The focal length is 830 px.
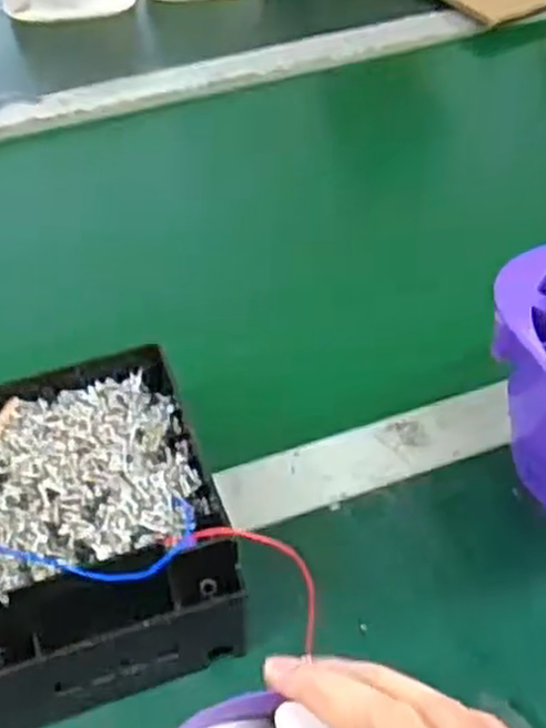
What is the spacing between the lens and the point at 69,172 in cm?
90.9

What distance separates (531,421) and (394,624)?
12.1 cm

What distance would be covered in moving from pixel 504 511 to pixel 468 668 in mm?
88

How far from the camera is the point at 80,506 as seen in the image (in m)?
0.355

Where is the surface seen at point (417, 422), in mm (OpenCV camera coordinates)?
(81, 33, 470)

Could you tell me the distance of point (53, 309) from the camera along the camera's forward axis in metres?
0.949

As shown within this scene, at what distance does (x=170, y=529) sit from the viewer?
355 millimetres

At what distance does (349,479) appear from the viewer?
440 millimetres

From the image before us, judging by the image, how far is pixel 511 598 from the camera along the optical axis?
40.0 centimetres

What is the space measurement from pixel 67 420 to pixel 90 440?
0.056 feet

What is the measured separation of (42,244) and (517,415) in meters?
0.657

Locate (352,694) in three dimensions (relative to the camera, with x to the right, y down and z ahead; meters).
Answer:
(0.023, 0.097, 0.244)

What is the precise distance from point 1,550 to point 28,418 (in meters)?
0.069

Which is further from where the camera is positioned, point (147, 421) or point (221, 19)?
point (221, 19)

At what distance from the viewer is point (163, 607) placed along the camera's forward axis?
0.355 metres

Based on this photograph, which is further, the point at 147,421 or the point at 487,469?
the point at 487,469

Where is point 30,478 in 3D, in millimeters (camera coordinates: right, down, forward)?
(-107, 51, 365)

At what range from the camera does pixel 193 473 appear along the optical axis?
1.227 ft

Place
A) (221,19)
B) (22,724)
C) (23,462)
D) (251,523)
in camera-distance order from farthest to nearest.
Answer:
(221,19) → (251,523) → (23,462) → (22,724)

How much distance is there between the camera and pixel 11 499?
36.2 cm

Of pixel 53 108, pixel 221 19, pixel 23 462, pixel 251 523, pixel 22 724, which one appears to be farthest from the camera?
pixel 221 19

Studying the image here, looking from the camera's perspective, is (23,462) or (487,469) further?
(487,469)
